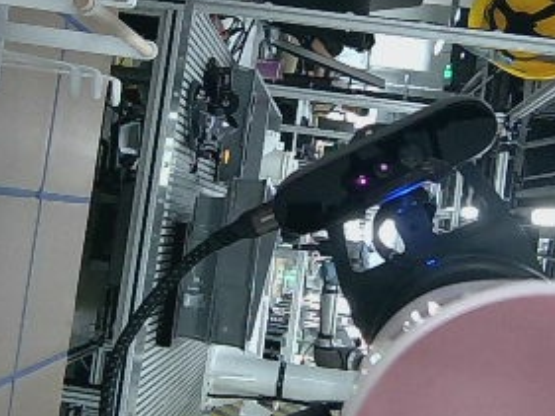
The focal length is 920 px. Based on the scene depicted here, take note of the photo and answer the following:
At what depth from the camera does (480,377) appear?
0.208 m

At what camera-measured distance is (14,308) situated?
1168mm

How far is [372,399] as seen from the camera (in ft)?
0.652

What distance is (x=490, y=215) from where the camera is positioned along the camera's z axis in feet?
1.069

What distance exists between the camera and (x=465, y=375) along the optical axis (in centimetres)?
20.7

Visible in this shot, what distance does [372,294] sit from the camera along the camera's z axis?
1.071 feet

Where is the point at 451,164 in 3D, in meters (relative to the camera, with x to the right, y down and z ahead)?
(0.062, -0.015, 0.324)

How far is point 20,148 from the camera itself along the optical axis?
1.106 m

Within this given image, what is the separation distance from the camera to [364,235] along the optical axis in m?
0.342

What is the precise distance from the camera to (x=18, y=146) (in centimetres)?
109.8

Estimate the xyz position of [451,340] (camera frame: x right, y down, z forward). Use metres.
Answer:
(0.038, 0.029, 0.201)

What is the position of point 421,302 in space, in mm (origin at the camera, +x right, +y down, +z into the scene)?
(43, 28, 271)
